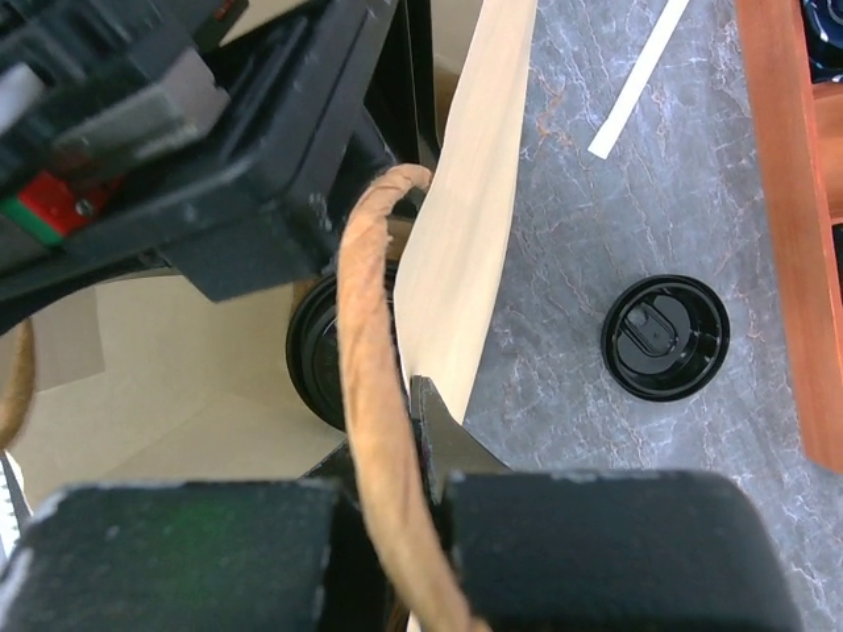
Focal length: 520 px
the black lid at column 665, row 328 est. width: 0.088 m.
